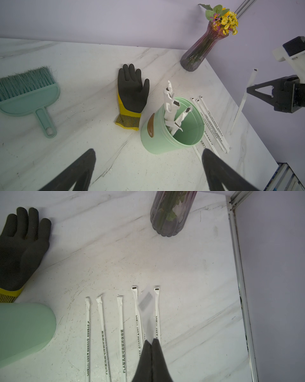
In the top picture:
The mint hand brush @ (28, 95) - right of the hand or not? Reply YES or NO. NO.
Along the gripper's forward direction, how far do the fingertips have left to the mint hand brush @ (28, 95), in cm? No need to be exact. Roughly 18 cm.
